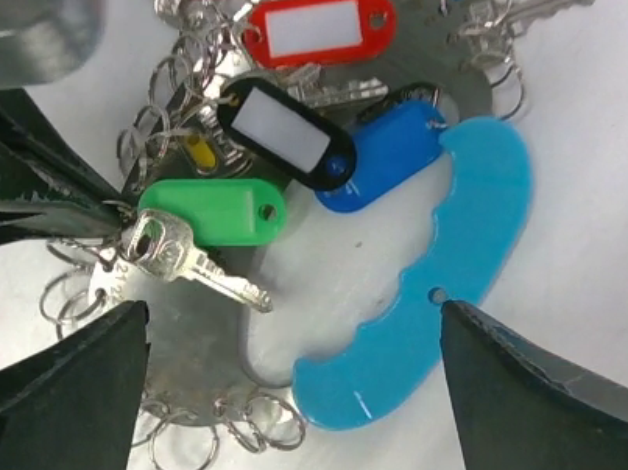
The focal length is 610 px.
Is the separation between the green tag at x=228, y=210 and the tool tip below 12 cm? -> Yes.
